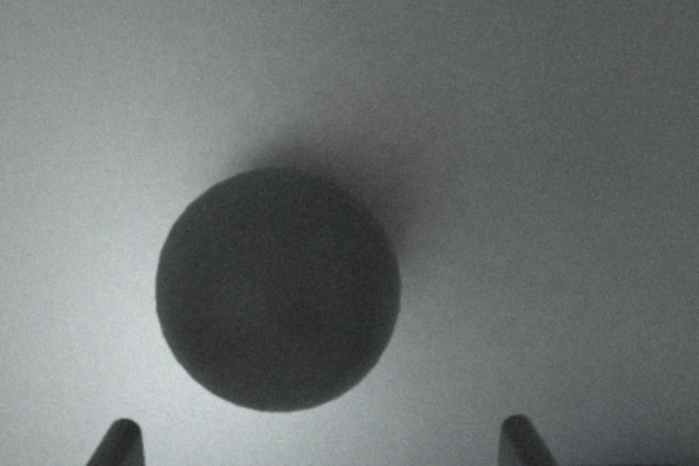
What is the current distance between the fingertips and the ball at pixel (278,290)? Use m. 0.033 m
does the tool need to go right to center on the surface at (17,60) no
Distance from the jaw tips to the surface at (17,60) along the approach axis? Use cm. 8.2 cm
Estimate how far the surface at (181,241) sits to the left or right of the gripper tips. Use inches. 1.2 in to the left
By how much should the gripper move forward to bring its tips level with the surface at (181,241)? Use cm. 3.1 cm
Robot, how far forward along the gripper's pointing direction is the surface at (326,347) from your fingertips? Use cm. 1.9 cm
